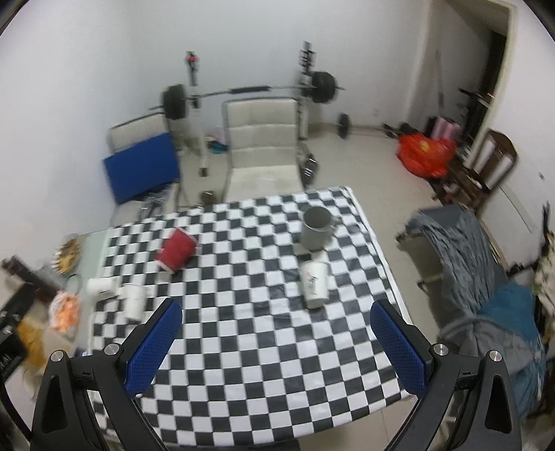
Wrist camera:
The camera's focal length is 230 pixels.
Query: Camera-wise, the point at (112, 294) or the point at (241, 124), which is closer?
Result: point at (112, 294)
Query: Tell me how far into the scene the point at (459, 256) sits, measured from the camera. [m]
Result: 1.113
Query: How much distance separates the camera from the point at (93, 223)? [m]
Result: 0.892
Query: What's the 3D distance the point at (112, 294) to the point at (459, 256)? [m]
Result: 1.756
Query: How much is the distance from the point at (182, 164) to the point at (224, 46)? [m]
Result: 1.246
